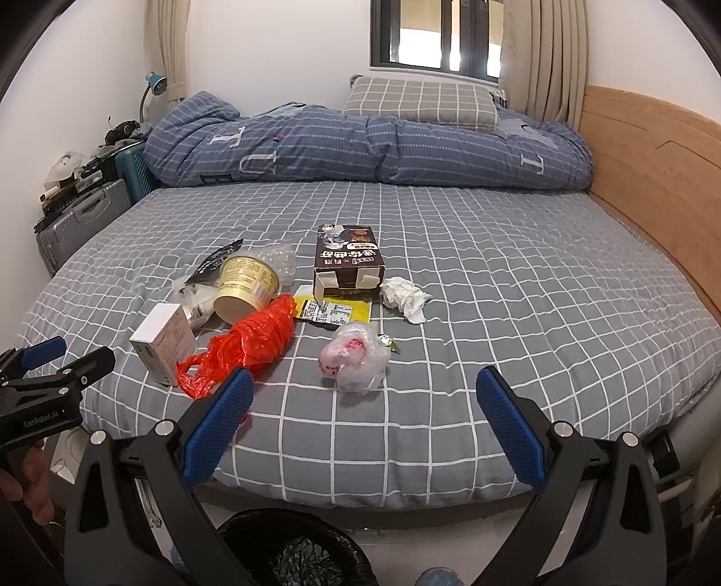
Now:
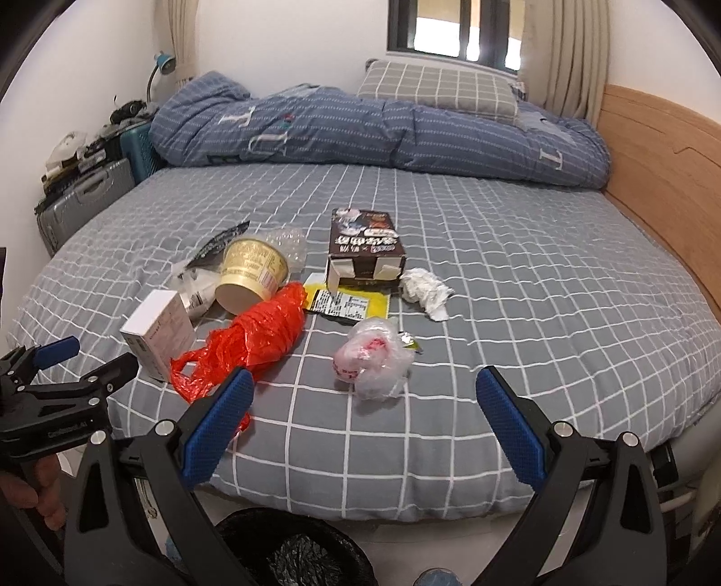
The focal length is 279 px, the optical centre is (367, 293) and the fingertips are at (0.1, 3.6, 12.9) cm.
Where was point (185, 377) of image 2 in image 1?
[190, 377]
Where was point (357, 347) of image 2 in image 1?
[337, 346]
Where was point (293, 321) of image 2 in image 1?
[284, 328]
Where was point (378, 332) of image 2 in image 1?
[357, 333]
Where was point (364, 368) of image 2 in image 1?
[344, 364]
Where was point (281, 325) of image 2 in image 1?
[274, 331]
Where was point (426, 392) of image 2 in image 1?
[403, 386]
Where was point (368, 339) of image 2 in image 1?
[347, 339]
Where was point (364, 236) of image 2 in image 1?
[346, 249]
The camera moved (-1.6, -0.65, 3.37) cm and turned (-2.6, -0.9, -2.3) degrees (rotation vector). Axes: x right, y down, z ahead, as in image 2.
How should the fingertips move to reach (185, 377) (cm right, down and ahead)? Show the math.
Same point in image 1: (190, 377)
Lens distortion: large, but it has little effect on this depth
Corrected for the turn = (190, 377) rotated by (2.6, 0.9, 2.3) degrees = (195, 356)
Disparity in y = 356 − 377 = -21 px
Pixels from centre = 356 − 293 = 63 px
Depth = (focal length × move down − pixels from centre × move ahead) ÷ disparity = (279 × (-0.65) − 63 × 3.37) ÷ (-21) = (-181.35 − 212.31) ÷ (-21) = -393.66 ÷ (-21) = 18.7 cm
Right of the camera ≈ -15.1 cm
Down from the camera ≈ 7.0 cm
From the fingertips = (right, down, depth) − fingertips = (-15.1, 7.0, 18.7) − (0.1, 3.6, 12.9) = (-15.2, 3.4, 5.8) cm
Would the fingertips close on that exact spot? no
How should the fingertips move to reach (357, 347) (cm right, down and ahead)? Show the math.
Same point in image 1: (337, 346)
Lens distortion: small
Corrected for the turn = (337, 346) rotated by (2.6, 0.9, 2.3) degrees = (340, 332)
Disparity in x = 340 − 357 = -17 px
Pixels from centre = 340 − 367 = -27 px
Depth = (focal length × move right − pixels from centre × move ahead) ÷ disparity = (279 × (-1.6) − (-27) × 3.37) ÷ (-17) = (-446.4 − (-90.99)) ÷ (-17) = -355.41 ÷ (-17) = 20.9 cm
Right of the camera = (x − centre x) × depth ÷ focal length = (357 − 367) × 20.9 ÷ 279 = -0.7 cm
Down from the camera = (y − centre y) × depth ÷ focal length = (347 − 293) × 20.9 ÷ 279 = 4.0 cm
From the fingertips = (right, down, depth) − fingertips = (-0.7, 4.0, 20.9) − (0.1, 3.6, 12.9) = (-0.8, 0.4, 8.0) cm
Would the fingertips close on that exact spot? no
